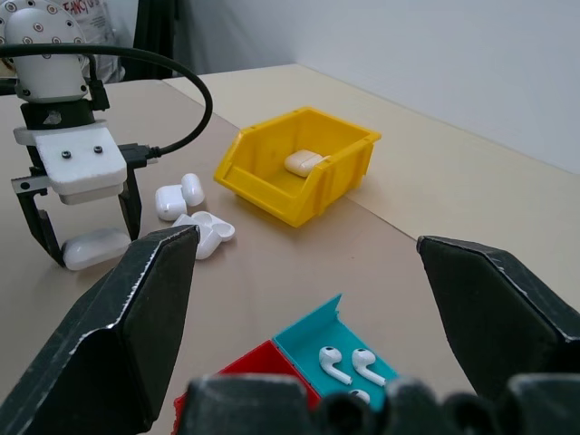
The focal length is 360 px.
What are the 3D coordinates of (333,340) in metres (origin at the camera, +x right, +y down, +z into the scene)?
(0.037, 0.097, 0.274)

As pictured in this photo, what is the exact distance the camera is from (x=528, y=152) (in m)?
0.618

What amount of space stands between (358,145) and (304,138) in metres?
0.106

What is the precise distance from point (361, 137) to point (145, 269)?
1.357ft

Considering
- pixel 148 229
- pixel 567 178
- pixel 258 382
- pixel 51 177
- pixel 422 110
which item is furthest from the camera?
pixel 422 110

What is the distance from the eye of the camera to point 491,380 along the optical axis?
0.231 feet

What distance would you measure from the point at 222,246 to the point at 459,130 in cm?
55.3

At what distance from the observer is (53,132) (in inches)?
9.73

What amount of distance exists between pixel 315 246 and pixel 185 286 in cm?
28.4

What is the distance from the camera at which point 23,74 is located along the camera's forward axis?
0.239 metres

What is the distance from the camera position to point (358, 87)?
827mm

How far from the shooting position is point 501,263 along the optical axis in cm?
7.0

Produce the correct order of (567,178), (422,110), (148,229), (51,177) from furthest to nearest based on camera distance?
(422,110) > (567,178) > (148,229) > (51,177)

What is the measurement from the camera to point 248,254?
0.346 metres

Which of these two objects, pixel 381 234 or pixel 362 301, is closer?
pixel 362 301

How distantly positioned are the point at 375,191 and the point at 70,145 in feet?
1.131

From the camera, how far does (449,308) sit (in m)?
0.085

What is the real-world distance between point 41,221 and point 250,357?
0.198 metres

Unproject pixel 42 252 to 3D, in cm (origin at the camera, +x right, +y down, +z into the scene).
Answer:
(-21.8, 3.4, 31.7)

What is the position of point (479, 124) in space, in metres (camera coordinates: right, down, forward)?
(0.360, -0.167, 0.661)

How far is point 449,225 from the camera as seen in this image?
1.377 ft

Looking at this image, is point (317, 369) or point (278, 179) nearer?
point (317, 369)

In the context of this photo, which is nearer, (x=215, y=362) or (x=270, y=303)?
(x=215, y=362)
